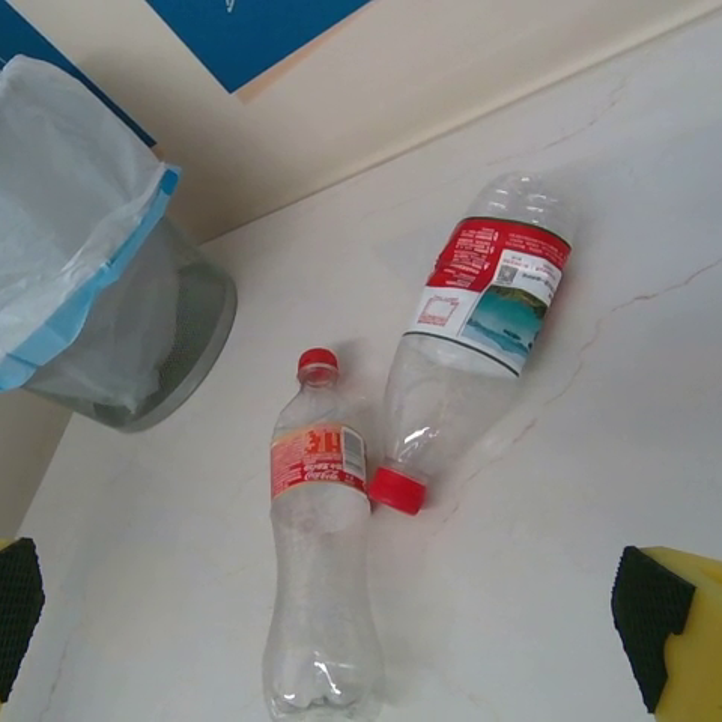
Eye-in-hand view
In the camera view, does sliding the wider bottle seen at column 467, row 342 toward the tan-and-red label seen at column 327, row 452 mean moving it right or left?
left

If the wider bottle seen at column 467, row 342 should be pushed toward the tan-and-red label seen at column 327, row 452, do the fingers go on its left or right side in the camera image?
right

